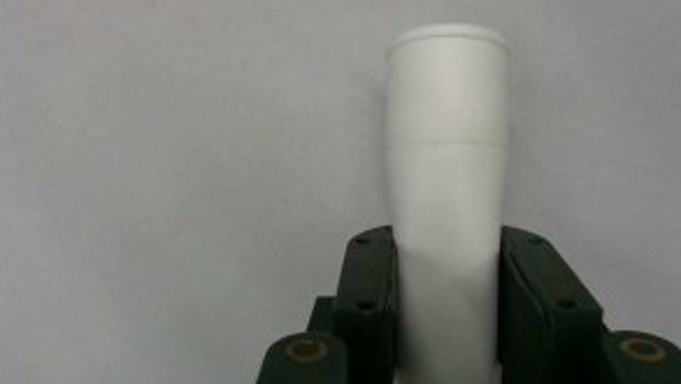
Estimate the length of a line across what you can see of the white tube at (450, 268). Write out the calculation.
Physical span ≈ 1.7 cm
Opposite edges: (400, 268), (496, 268)
Span in the image = 496 - 400 = 96 px
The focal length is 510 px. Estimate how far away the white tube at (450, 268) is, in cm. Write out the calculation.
Depth = focal length * physical span / span in the image = 510 * 1.7 / 96 = 9.0 cm
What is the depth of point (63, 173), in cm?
12.3
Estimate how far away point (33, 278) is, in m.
0.121
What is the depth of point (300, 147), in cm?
12.0
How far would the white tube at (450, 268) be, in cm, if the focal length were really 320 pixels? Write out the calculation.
Depth = focal length * physical span / span in the image = 320 * 1.7 / 96 = 5.7 cm
